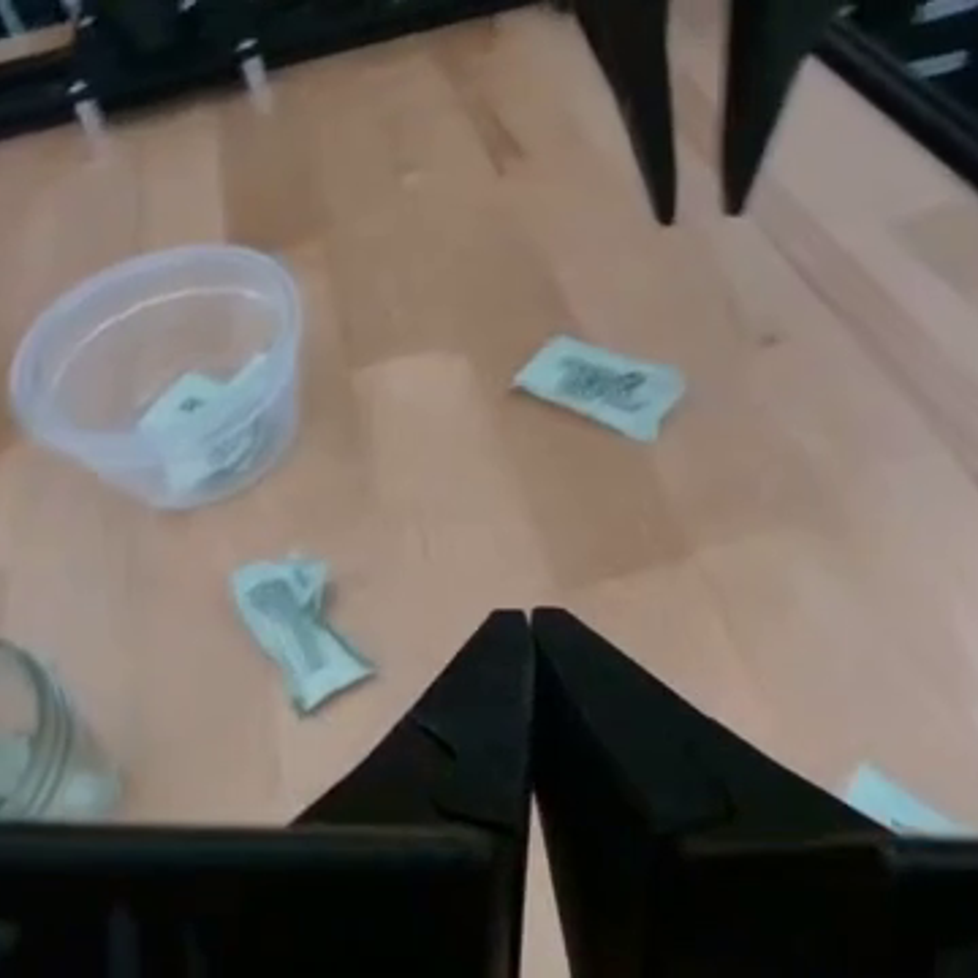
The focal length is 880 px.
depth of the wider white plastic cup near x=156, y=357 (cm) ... 35.5
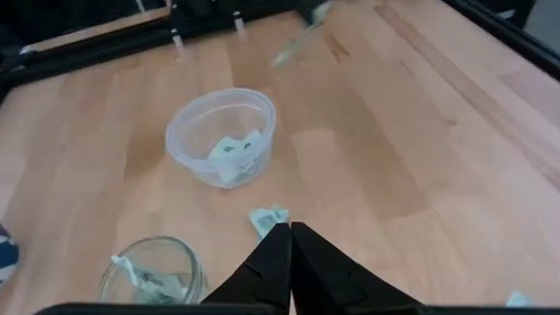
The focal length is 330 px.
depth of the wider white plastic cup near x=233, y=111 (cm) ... 34.9
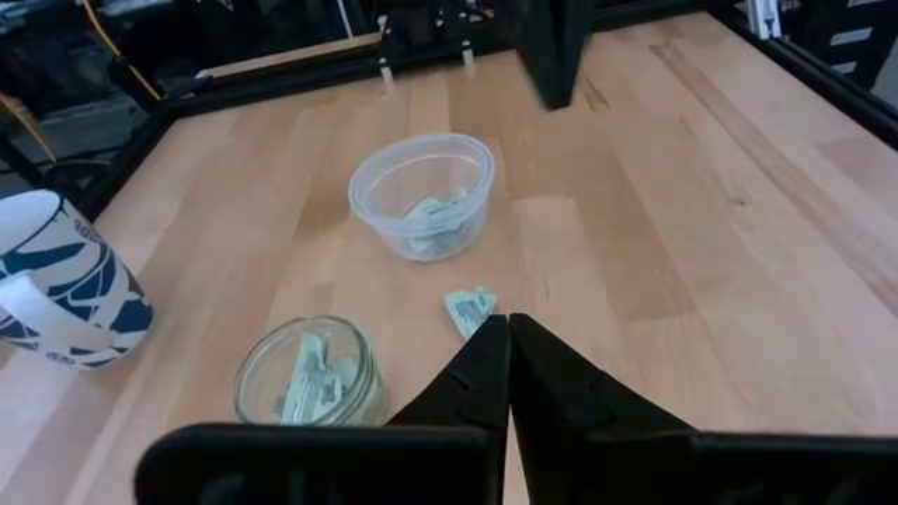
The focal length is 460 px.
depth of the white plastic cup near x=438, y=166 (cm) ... 36.3
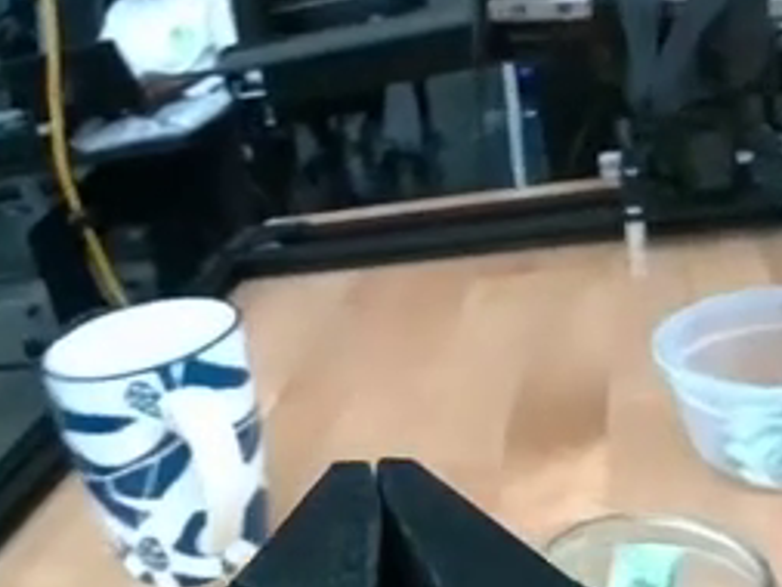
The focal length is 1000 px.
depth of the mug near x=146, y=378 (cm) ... 37.6
